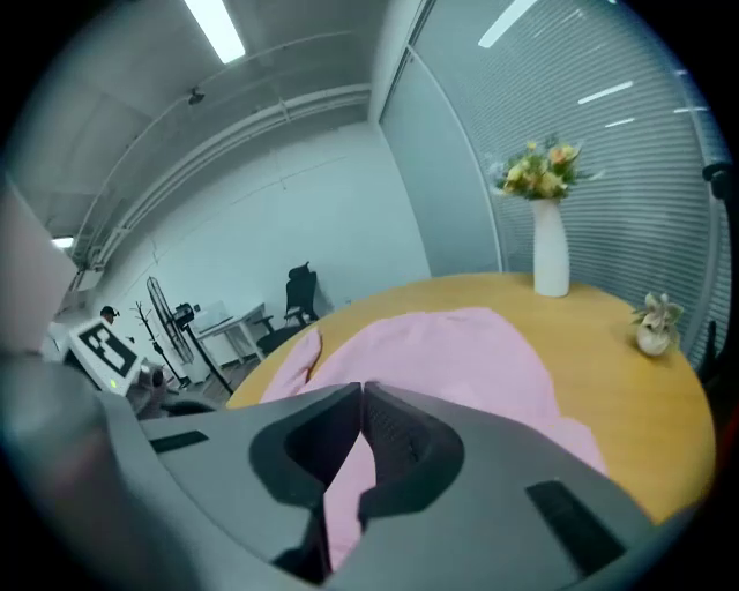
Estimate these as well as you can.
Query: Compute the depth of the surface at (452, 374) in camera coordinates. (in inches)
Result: Depth: 9.5in.
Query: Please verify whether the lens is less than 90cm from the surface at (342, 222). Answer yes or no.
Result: no
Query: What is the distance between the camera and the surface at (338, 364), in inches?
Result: About 13.3in.
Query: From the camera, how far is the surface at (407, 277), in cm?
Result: I'd say 217.9cm.
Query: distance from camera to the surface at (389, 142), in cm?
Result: 158.8cm from the camera.
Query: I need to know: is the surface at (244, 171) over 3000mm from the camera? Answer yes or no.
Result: no
